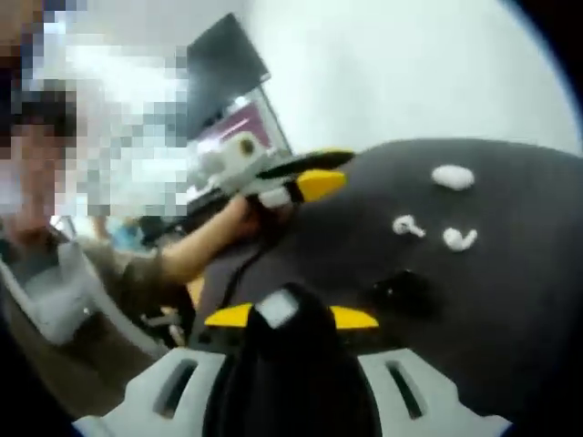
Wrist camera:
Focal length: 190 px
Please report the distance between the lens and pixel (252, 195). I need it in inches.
Around 9.2 in.

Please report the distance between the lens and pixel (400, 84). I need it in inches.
Around 18.0 in.

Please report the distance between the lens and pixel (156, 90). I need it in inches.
Around 25.2 in.

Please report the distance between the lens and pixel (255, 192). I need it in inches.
Around 8.9 in.

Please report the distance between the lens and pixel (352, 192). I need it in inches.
Around 12.5 in.

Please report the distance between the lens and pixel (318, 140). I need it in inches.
Around 55.2 in.

